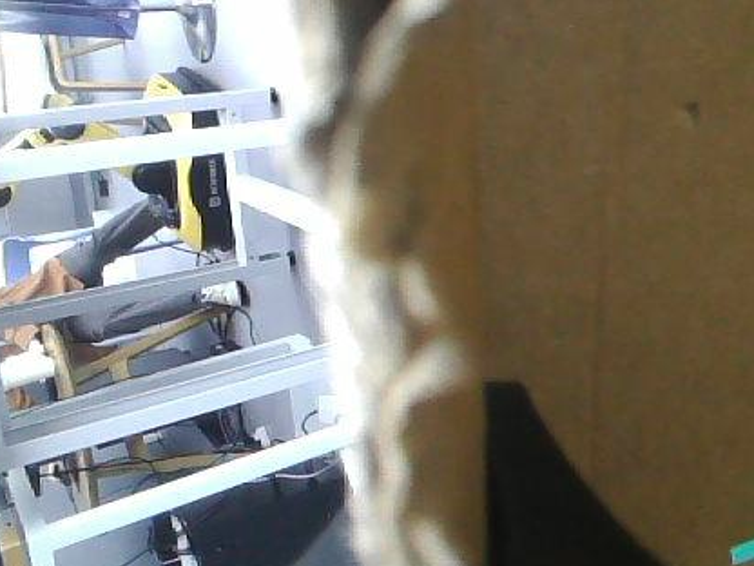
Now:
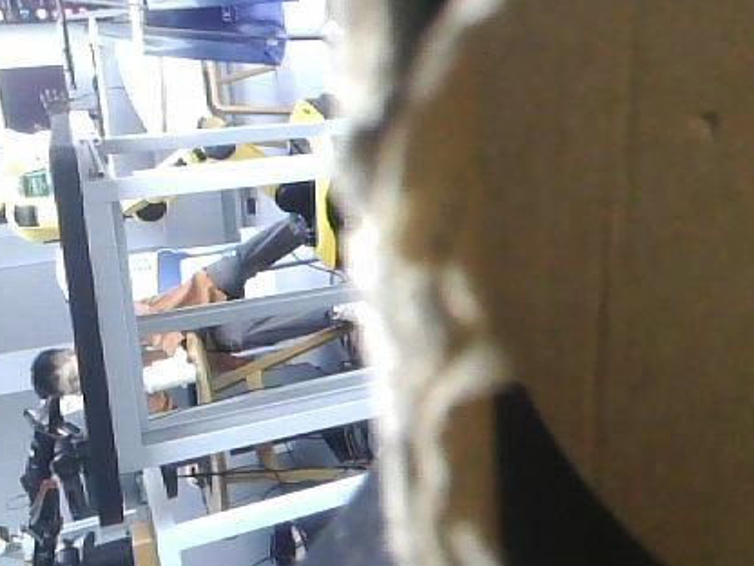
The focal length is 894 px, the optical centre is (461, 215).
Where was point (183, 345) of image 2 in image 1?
[39, 338]
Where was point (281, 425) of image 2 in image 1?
[153, 415]
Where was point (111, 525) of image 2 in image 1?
out of view
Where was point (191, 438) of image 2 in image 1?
[57, 434]
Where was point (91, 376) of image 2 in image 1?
out of view
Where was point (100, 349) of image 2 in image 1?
out of view
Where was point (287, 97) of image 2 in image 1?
[138, 71]
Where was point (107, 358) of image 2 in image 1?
out of view
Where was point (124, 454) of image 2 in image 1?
out of view
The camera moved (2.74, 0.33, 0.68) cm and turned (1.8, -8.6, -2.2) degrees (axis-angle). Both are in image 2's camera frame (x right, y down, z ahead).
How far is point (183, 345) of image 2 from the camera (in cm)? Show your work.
In image 1: (39, 338)
Lens distortion: small
Without the rotation = (39, 338) rotated by (-1.8, 8.6, 2.2) degrees = (187, 346)
Parallax in x = 187 - 183 = 4 px, too small to triangulate
Depth by eye ≈ 458.0 cm
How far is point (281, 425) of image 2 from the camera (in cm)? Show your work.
In image 1: (153, 415)
Lens distortion: small
Without the rotation = (153, 415) rotated by (-1.8, 8.6, 2.2) degrees = (287, 427)
Parallax in x = 287 - 281 = 6 px, too small to triangulate
Depth by eye ≈ 267.8 cm
